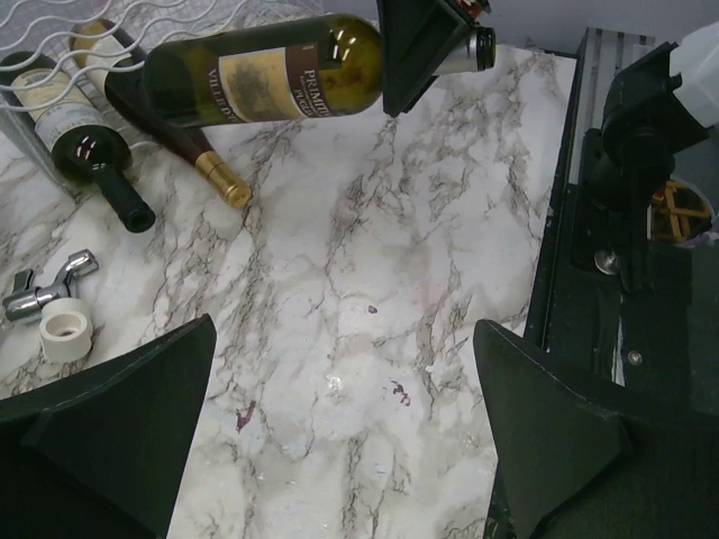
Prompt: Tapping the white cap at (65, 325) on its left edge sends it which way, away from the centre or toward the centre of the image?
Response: toward the centre

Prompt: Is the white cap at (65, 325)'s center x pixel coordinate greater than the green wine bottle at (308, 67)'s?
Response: no

